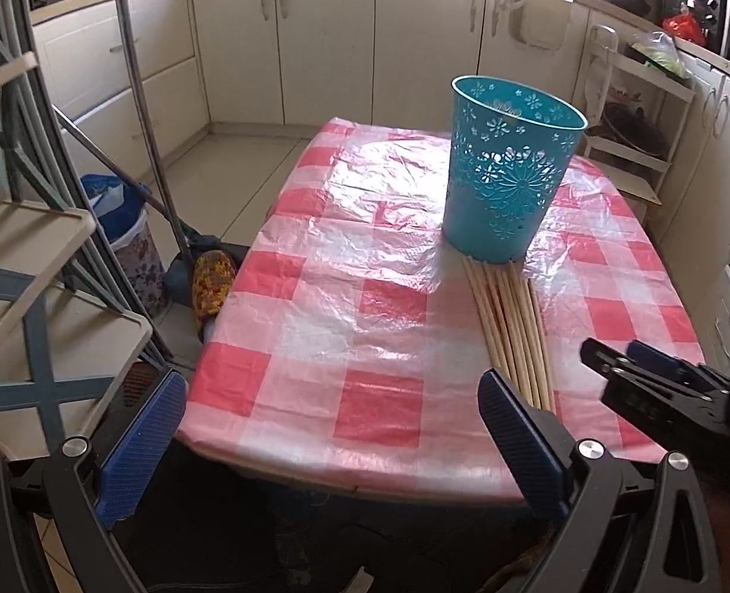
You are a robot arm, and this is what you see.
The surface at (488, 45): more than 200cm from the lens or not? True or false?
False.
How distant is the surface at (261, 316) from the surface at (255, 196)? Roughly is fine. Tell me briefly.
A string stretched from the surface at (255, 196) to the surface at (261, 316) would measure 97cm.
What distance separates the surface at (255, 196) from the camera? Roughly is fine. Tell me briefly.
The camera is separated from the surface at (255, 196) by 113cm.
